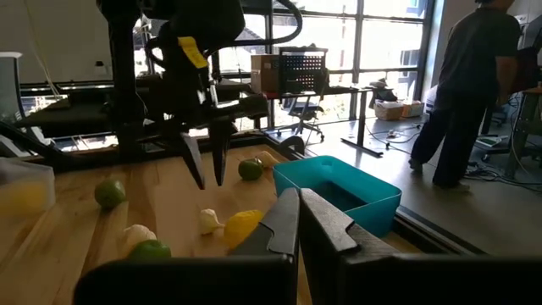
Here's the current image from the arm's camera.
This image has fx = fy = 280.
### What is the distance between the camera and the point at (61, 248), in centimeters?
37.4 centimeters.

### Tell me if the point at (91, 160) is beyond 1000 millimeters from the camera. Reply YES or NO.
NO.

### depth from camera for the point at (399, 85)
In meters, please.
4.615 meters.

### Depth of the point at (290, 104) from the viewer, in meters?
3.652 meters.

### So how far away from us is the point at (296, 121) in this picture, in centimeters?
376.2 centimeters.

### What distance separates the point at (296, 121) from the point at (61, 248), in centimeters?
348.2 centimeters.

